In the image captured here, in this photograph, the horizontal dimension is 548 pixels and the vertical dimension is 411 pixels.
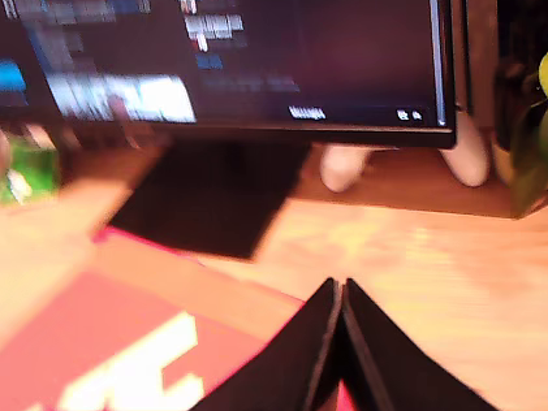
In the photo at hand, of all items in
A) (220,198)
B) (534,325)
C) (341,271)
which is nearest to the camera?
(534,325)

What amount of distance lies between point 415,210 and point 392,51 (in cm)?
18.8

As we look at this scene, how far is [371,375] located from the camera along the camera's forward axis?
0.089 meters

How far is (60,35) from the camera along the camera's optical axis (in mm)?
506

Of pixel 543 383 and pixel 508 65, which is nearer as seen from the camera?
pixel 543 383

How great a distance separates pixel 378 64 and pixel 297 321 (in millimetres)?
316

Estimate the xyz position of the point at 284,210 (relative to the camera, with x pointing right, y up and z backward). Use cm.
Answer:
(1.0, -0.4, -57.8)

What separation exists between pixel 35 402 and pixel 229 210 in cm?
28.6

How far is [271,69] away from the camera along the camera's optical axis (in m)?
0.435

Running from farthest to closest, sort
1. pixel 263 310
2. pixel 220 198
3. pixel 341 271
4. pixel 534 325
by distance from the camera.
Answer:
pixel 220 198 > pixel 341 271 > pixel 534 325 > pixel 263 310

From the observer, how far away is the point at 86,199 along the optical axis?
2.245ft

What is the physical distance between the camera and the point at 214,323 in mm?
343

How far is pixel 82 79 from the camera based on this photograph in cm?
52.6

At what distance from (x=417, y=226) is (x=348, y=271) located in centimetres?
7.5

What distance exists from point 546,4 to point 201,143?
411 mm

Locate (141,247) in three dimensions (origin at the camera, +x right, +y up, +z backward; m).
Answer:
(-0.087, -0.028, -0.404)

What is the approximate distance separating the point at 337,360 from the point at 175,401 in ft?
0.727

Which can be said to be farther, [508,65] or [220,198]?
[220,198]

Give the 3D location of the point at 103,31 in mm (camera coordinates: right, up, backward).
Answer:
(-136, 140, -483)

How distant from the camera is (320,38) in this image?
402mm

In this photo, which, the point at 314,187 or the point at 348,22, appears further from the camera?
the point at 314,187

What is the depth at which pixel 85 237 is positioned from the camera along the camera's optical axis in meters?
0.631

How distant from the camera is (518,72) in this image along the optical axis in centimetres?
45.7
